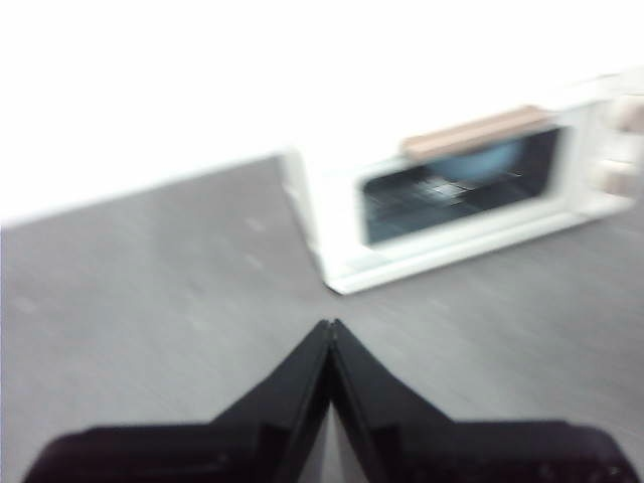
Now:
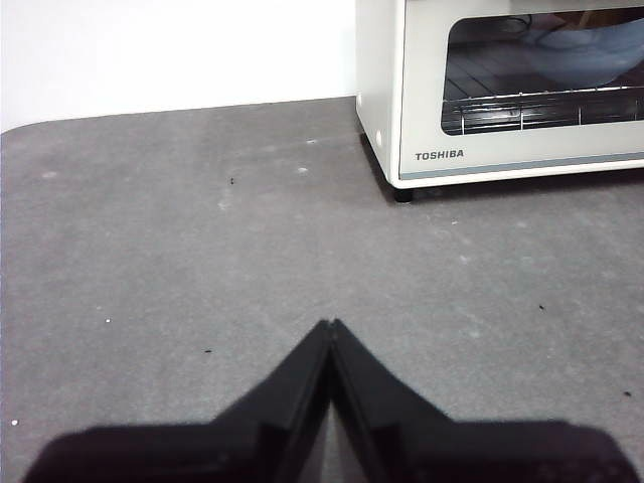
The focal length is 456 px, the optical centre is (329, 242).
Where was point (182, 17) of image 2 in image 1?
[114, 121]
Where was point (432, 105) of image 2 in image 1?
[351, 231]
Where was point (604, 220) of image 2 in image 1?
[495, 287]
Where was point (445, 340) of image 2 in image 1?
hidden
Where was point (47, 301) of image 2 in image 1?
hidden
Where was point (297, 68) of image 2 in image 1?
[229, 144]
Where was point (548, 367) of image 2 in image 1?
hidden
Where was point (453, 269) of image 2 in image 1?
[386, 358]
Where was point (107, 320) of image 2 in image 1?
hidden
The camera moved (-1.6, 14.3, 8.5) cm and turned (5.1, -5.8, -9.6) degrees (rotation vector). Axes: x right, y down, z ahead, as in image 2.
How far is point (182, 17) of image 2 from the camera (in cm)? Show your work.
In image 1: (114, 121)
Lens distortion: small
Corrected for the turn = (114, 121) rotated by (-5.1, 5.8, 9.6) degrees = (190, 139)
Parallax in y = 139 - 17 = 122 px
Pixels from centre = 139 - 242 = -103 px
Depth = (focal length × move down - pixels from centre × move ahead) / parallax = (456 × 14.3 - (-103) × 8.5) / 122 = (6520.8 - (-875.5)) / 122 = 7396.3 / 122 = 60.6 cm
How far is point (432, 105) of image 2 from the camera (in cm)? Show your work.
In image 1: (351, 231)
Lens distortion: small
Corrected for the turn = (351, 231) rotated by (-5.1, 5.8, 9.6) degrees = (396, 279)
Parallax in y = 279 - 105 = 174 px
Pixels from centre = 279 - 242 = 37 px
Depth = (focal length × move down - pixels from centre × move ahead) / parallax = (456 × 14.3 - 37 × 8.5) / 174 = (6520.8 - 314.5) / 174 = 6206.3 / 174 = 35.7 cm
